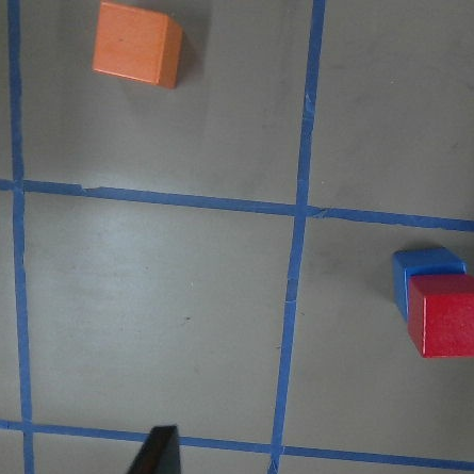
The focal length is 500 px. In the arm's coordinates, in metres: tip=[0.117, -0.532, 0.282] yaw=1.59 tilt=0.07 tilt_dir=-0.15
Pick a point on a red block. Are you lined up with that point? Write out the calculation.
Red block: pixel (450, 306)
Going straight down, the gripper lands at: (307, 263)
Offset right in the picture ~ 0.097 m
Offset up in the picture ~ -0.013 m
Picture right, in the arm's axes = (cos(yaw), sin(yaw)) = (cos(1.59), sin(1.59)) = (-0.019, 1.000)
Picture up, in the arm's axes = (-sin(yaw), cos(yaw)) = (-1.000, -0.019)
Move = offset right * picture right + offset up * picture up = 0.097 * (-0.019, 1.000) + (-0.013) * (-1.000, -0.019) = (0.011, 0.097) m
Goal = tip + move = (0.117, -0.532) + (0.011, 0.097) = (0.128, -0.435) m
Distance to move = sqrt(0.011**2 + 0.097**2) = 0.098 m
Lined up (within 0.02 m)? 0.098 >= 0.02, so no
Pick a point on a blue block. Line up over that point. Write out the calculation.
Blue block: pixel (428, 261)
Going straight down, the gripper lands at: (307, 263)
Offset right in the picture ~ 0.097 m
Offset up in the picture ~ 0.007 m
Picture right, in the arm's axes = (cos(yaw), sin(yaw)) = (cos(1.59), sin(1.59)) = (-0.019, 1.000)
Picture up, in the arm's axes = (-sin(yaw), cos(yaw)) = (-1.000, -0.019)
Move = offset right * picture right + offset up * picture up = 0.097 * (-0.019, 1.000) + 0.007 * (-1.000, -0.019) = (-0.009, 0.097) m
Goal = tip + move = (0.117, -0.532) + (-0.009, 0.097) = (0.108, -0.435) m
Distance to move = sqrt((-0.009)**2 + 0.097**2) = 0.097 m
Lined up before moving (within 0.02 m)? 0.097 >= 0.02, so no
